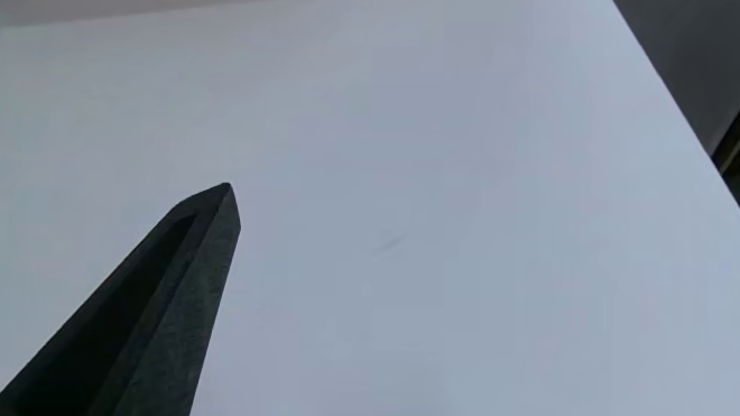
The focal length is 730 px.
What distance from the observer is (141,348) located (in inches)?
3.41

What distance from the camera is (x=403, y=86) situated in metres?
0.45

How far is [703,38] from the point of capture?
2.932ft

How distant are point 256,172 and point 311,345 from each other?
11.0 centimetres

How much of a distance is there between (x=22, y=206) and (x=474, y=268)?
23.2cm

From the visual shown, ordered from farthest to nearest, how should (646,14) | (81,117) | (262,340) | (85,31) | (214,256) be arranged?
(646,14) → (85,31) → (81,117) → (262,340) → (214,256)

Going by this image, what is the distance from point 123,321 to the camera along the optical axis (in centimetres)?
9.3

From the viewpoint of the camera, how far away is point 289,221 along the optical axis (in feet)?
1.27

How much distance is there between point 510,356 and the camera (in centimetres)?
34.1

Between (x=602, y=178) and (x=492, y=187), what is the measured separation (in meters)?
0.07

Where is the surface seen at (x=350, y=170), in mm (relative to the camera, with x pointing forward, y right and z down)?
(407, -10, -20)

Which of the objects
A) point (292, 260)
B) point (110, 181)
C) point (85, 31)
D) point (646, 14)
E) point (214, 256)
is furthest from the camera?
point (646, 14)

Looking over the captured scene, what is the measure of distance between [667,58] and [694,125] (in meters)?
0.13

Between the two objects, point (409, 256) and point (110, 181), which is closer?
point (409, 256)

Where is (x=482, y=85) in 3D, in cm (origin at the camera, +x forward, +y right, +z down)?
(45.2, 7.1, -7.6)

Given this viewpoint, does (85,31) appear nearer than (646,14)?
Yes

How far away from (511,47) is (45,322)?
315mm

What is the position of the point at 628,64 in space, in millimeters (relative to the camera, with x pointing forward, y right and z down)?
(469, 171, -95)

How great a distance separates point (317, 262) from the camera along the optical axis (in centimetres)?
37.1

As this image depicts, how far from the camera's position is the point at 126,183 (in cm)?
39.9

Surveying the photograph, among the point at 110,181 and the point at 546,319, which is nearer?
the point at 546,319

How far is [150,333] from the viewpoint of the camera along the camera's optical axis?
0.292 ft

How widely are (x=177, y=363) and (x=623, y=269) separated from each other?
1.042ft
